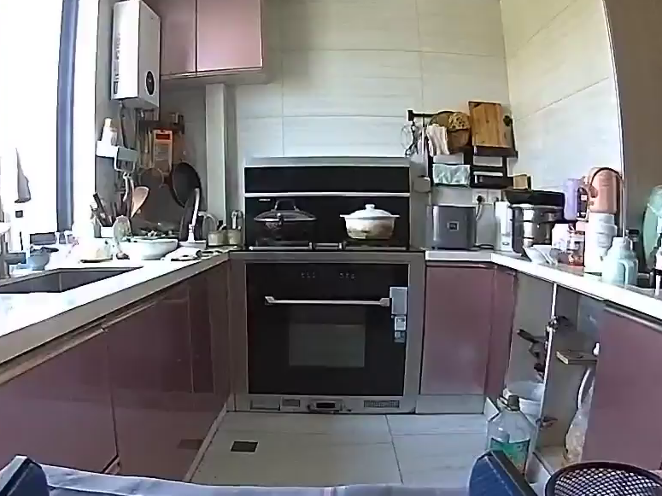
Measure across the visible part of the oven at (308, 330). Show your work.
Physical size ≈ 83.0 cm
Opposite edges: (243, 330), (421, 330)
Size in pixels = 421 − 243 = 178 px
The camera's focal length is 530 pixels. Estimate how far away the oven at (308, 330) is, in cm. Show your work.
Distance from the camera = focal length × physical size ÷ size in pixels = 530 × 83.0 ÷ 178 = 247.1 cm
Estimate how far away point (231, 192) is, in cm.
285.7
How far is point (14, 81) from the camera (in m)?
1.781
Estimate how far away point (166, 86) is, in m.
2.719
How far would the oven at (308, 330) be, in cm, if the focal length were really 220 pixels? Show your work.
Distance from the camera = focal length × physical size ÷ size in pixels = 220 × 83.0 ÷ 178 = 102.6 cm
